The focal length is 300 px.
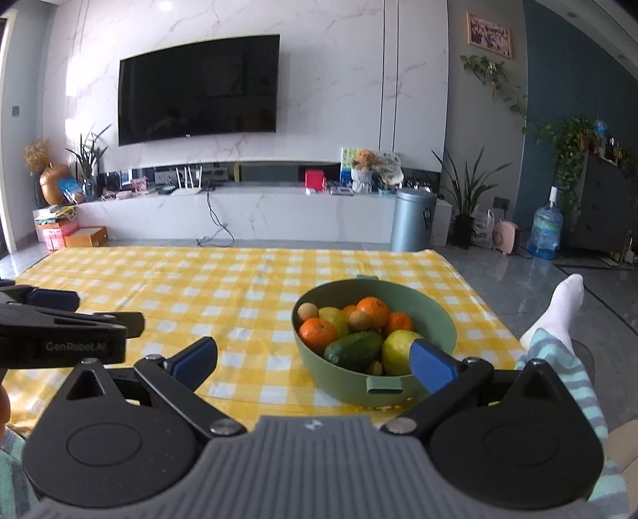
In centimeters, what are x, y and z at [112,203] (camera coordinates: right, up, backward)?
(-144.9, 47.0, -174.2)

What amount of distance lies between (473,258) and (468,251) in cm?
11.5

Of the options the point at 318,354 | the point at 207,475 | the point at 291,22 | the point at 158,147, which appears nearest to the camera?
the point at 207,475

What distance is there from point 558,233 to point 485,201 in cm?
67.8

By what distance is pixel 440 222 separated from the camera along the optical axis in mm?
1852

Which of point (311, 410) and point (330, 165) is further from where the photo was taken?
point (330, 165)

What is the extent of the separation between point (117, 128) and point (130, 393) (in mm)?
2364

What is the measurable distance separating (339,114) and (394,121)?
384mm

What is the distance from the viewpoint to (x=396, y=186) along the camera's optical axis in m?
1.904

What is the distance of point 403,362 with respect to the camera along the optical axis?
31.1 centimetres

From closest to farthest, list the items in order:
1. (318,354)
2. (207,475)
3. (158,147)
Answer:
1. (207,475)
2. (318,354)
3. (158,147)

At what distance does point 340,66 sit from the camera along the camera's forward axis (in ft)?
5.390

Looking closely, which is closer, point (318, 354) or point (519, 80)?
point (318, 354)

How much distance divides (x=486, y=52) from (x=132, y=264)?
2549 millimetres

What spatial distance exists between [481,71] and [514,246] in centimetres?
134.9

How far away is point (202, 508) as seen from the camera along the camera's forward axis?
3.2 centimetres

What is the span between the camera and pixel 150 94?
1572mm

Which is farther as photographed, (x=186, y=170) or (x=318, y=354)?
(x=186, y=170)

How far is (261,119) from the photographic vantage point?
5.658 feet

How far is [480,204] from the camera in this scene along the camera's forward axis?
205.9 cm

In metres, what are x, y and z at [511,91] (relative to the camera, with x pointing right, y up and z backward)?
(1.541, 1.388, -1.644)

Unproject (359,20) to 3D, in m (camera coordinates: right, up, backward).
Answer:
(0.298, 1.676, -1.483)

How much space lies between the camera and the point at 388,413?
0.973 ft
